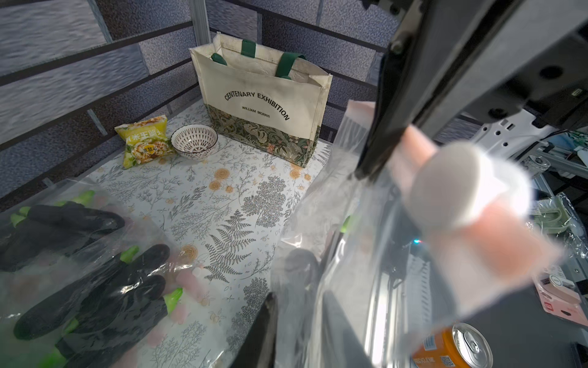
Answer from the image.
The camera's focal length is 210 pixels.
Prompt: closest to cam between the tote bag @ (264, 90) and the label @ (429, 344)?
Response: the label

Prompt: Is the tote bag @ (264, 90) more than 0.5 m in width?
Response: no

